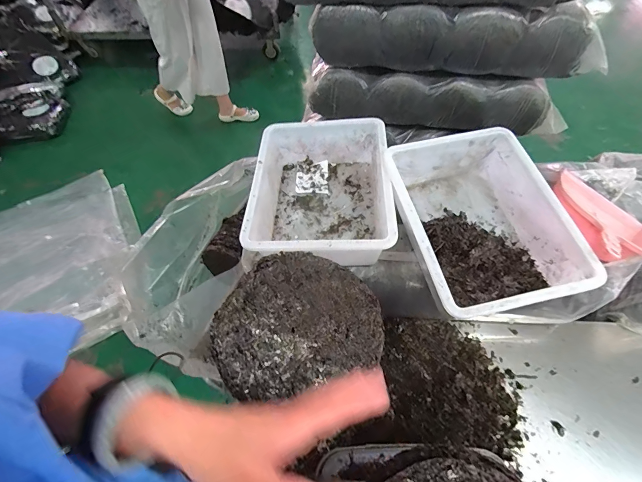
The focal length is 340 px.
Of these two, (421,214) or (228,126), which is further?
(228,126)

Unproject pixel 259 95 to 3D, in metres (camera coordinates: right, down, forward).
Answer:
(-0.415, -0.980, 2.284)

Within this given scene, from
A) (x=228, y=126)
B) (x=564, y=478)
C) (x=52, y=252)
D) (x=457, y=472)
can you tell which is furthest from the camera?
(x=228, y=126)

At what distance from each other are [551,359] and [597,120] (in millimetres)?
2105

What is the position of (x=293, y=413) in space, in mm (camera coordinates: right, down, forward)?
(-21, 137, 269)

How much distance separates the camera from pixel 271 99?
2.341 m

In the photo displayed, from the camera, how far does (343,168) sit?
850 millimetres

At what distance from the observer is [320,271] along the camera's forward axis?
1.506 ft

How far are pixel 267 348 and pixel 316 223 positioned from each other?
1.273 ft

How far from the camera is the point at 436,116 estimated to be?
121.7 centimetres

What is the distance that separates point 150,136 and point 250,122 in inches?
25.45

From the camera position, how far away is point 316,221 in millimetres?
759

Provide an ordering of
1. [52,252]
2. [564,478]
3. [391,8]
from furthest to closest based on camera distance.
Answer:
[52,252] → [391,8] → [564,478]

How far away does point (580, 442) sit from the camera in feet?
2.196

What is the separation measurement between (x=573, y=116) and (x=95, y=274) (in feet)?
9.129

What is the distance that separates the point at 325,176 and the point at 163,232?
60.0 centimetres

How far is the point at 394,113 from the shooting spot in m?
1.216

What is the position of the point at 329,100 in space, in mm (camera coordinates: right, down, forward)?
(30, -510, 1223)

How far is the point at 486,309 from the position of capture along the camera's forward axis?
53.1 cm

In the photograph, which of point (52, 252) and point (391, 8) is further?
point (52, 252)

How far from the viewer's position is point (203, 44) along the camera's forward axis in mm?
1900

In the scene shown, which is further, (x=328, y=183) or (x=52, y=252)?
(x=52, y=252)

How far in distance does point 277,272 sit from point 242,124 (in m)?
2.040
